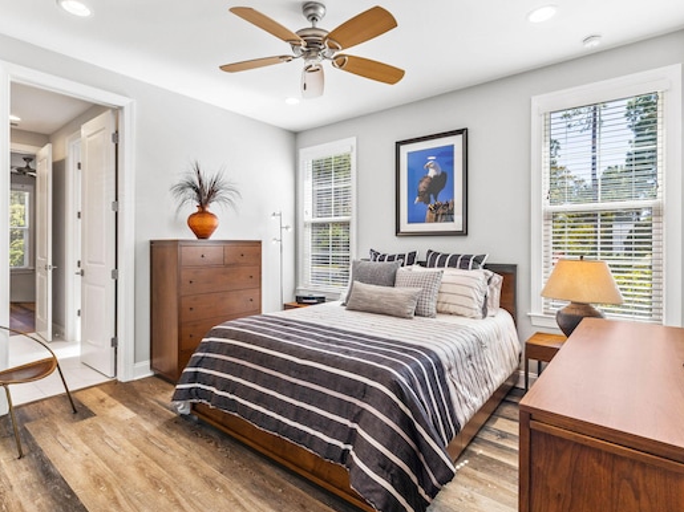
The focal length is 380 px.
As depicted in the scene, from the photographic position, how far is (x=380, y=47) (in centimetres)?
284

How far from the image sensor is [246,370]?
2.26m

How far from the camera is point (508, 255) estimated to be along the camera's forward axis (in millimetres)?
3408

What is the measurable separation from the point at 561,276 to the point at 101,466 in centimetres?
296

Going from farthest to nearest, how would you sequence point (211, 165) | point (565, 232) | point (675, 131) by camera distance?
point (211, 165), point (565, 232), point (675, 131)

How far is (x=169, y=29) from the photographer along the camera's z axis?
8.58 ft

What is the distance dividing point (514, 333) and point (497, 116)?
191 cm

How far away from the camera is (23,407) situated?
2.85 m

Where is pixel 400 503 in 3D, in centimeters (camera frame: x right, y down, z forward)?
(24, 101, 159)

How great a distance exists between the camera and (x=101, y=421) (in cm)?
265

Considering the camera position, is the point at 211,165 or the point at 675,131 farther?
the point at 211,165

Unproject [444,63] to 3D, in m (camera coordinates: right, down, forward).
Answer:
(0.83, -1.57, 3.11)

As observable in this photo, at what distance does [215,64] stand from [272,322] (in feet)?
7.11

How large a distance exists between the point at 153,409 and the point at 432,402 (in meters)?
2.10

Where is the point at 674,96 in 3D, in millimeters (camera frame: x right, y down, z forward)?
(2281, -1102, 2652)

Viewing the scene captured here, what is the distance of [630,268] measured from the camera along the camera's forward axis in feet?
9.39

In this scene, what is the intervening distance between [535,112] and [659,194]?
110cm

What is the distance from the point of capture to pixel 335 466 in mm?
1890

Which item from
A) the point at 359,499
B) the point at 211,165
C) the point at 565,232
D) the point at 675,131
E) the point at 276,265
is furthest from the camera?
the point at 276,265

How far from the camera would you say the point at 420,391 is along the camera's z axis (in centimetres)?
183

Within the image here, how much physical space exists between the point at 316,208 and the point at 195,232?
1.71 metres

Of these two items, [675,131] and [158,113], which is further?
[158,113]

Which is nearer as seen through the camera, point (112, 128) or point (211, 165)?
point (112, 128)
